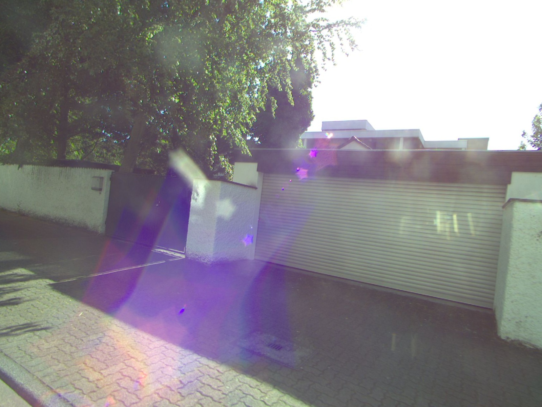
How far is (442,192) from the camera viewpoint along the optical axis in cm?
676

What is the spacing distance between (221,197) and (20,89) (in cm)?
386

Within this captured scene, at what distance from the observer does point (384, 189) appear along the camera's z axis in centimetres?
732

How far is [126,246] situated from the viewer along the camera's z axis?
8.38 metres

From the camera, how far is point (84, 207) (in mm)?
9777

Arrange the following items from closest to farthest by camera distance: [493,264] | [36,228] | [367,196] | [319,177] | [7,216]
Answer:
[493,264] < [367,196] < [319,177] < [36,228] < [7,216]

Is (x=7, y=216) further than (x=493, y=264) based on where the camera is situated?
Yes

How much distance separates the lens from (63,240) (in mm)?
8317

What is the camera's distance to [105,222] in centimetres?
944

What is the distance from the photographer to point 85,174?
9.85 metres

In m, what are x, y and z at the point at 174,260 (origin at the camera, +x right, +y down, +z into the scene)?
(-2.16, 1.23, 7.44)

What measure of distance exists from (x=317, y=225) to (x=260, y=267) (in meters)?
1.67

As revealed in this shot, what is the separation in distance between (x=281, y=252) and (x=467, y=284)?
401 cm

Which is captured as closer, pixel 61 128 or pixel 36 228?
pixel 36 228

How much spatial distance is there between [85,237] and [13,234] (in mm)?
1619

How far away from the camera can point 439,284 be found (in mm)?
6645

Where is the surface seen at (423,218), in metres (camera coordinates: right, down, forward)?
(3.12, 0.29, 6.89)

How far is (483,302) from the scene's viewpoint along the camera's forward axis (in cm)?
625

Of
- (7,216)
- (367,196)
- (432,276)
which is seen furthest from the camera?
(7,216)

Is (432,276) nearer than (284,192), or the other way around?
(432,276)

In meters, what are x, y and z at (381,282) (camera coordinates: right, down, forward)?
(2.36, 1.63, 7.16)

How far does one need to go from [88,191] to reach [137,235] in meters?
2.46

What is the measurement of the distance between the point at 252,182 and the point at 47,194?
24.0 ft
